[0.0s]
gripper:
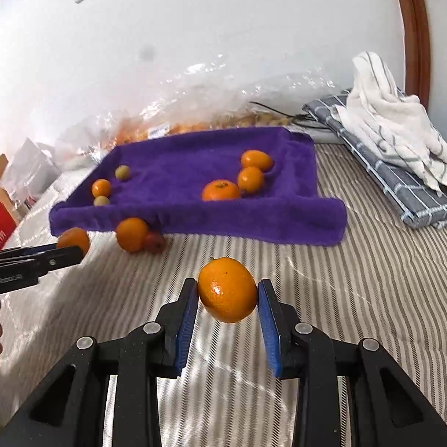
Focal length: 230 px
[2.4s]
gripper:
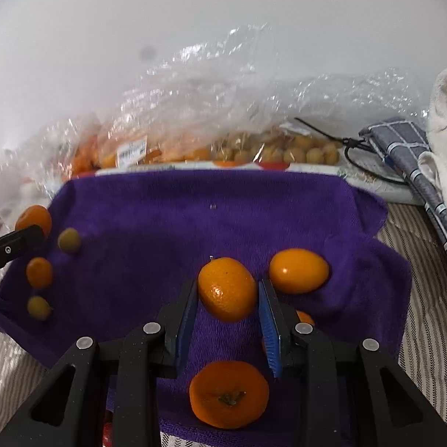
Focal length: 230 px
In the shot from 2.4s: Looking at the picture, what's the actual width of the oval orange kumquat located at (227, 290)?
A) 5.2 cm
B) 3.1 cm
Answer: B) 3.1 cm
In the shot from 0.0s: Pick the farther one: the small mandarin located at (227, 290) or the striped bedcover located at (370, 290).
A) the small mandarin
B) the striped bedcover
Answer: B) the striped bedcover
